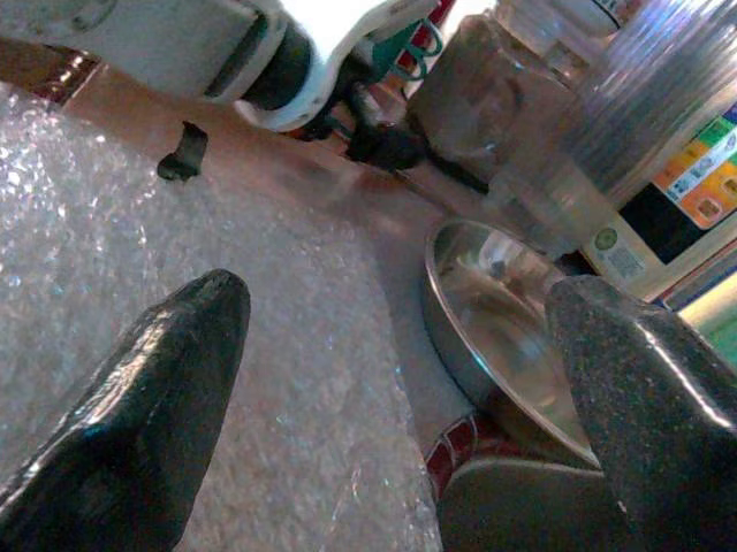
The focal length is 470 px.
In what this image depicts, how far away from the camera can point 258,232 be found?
19.6 centimetres

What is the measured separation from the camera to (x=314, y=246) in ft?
0.69

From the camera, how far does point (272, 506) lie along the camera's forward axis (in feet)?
0.39

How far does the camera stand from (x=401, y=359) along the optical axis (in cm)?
21.6

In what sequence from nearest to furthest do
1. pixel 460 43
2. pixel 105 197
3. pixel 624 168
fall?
1. pixel 105 197
2. pixel 624 168
3. pixel 460 43

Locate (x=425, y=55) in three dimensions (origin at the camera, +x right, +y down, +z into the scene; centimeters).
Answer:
(5.6, -20.9, 44.7)

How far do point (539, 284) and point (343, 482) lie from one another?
213 mm

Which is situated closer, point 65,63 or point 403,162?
point 65,63

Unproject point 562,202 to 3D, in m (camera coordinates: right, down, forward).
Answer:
(0.165, -0.058, 0.392)

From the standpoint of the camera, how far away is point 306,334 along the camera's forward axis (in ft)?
0.56

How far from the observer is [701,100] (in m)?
0.32

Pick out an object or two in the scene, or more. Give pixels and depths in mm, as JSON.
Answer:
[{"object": "bowl", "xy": [507, 323], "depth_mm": 280}]

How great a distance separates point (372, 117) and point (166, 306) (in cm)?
20.7

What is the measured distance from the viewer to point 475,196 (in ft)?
1.38

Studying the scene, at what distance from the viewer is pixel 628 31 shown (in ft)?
1.13

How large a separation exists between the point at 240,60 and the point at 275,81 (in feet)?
0.07

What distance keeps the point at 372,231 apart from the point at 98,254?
162 millimetres

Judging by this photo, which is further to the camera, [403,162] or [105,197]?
[403,162]
